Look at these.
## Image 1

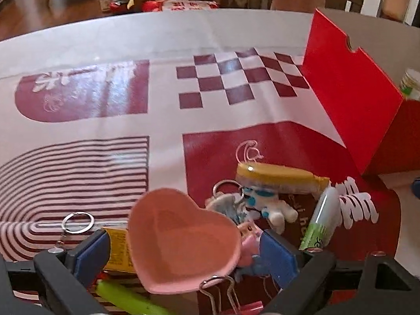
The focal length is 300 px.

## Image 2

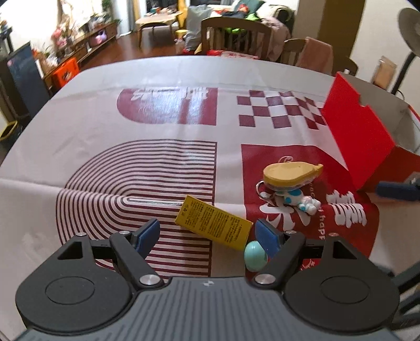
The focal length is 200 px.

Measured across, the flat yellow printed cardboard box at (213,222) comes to 31mm.
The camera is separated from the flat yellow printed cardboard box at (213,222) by 182mm.
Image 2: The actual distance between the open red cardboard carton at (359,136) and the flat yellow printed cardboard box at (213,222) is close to 262mm.
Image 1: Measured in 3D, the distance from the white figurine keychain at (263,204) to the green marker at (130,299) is 130mm.
